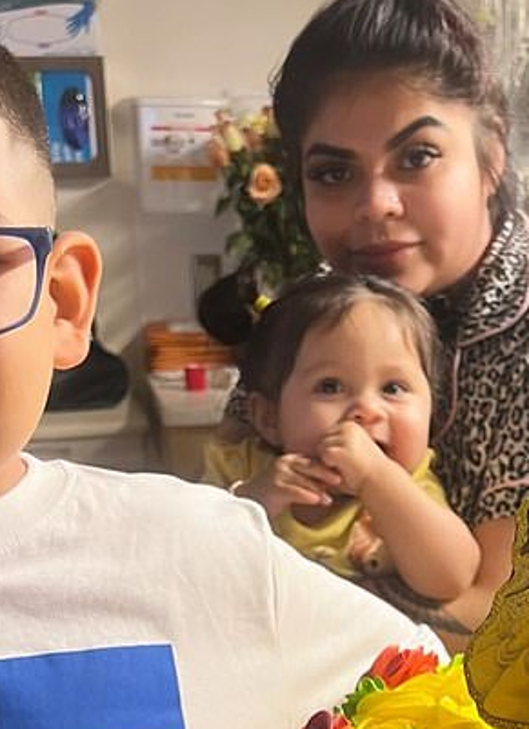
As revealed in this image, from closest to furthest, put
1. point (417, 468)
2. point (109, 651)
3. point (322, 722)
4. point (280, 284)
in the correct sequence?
point (322, 722) → point (109, 651) → point (417, 468) → point (280, 284)

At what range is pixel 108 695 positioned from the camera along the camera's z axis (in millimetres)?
855

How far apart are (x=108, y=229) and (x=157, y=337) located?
34 cm

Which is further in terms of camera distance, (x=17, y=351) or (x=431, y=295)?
(x=431, y=295)

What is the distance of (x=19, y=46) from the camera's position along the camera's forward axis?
3.50 meters

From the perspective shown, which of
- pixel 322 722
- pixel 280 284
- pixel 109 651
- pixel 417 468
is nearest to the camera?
pixel 322 722

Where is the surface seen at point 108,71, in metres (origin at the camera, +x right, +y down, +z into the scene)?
(-0.41, -0.76, 3.59)

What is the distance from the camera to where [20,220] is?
845 mm

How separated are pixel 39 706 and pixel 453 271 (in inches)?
28.4

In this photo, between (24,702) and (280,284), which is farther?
(280,284)

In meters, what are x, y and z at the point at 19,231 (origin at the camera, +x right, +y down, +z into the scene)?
(-0.14, -0.08, 0.80)

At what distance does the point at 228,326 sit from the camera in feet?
6.62

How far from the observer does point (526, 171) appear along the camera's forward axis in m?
2.45

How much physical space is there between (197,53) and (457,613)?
8.57 ft

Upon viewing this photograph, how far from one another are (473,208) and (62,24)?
235cm

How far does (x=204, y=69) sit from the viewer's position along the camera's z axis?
364 cm

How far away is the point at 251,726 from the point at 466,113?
73cm

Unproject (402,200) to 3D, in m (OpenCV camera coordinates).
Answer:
(0.14, -0.16, 1.36)

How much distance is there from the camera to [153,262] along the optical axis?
12.1 feet

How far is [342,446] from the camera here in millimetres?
1278

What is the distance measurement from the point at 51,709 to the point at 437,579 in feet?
1.68

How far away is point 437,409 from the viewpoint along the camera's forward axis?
1.40 m

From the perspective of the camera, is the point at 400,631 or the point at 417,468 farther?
the point at 417,468
